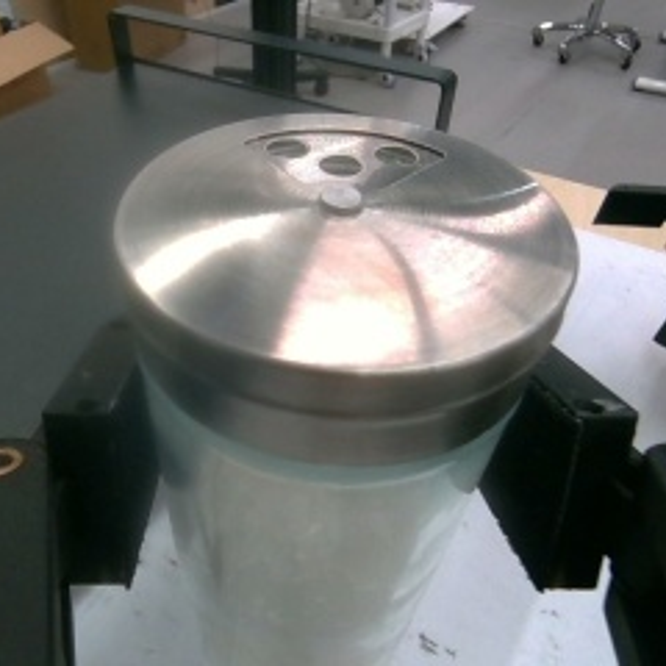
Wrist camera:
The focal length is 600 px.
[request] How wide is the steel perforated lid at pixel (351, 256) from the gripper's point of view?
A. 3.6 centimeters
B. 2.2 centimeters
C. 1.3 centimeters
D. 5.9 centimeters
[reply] A
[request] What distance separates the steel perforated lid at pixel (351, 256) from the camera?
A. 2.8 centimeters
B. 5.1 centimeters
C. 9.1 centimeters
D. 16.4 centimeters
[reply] B
